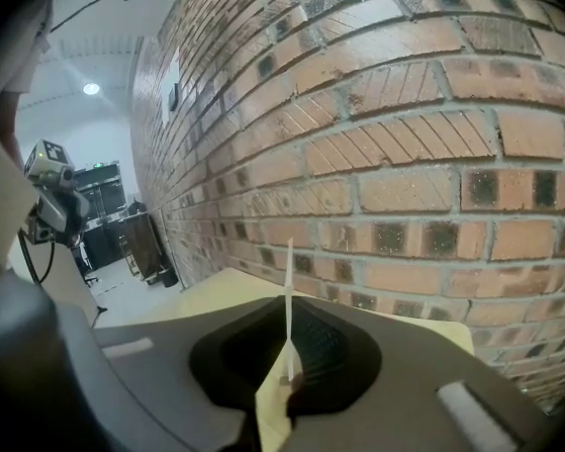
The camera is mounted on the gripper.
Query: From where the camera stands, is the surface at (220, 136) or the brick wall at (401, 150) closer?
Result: Pretty sure it's the brick wall at (401, 150).
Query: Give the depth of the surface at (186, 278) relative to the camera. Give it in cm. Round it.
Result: 142 cm, roughly.
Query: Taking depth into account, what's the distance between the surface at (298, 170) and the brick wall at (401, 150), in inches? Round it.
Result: Straight line: 6 in.
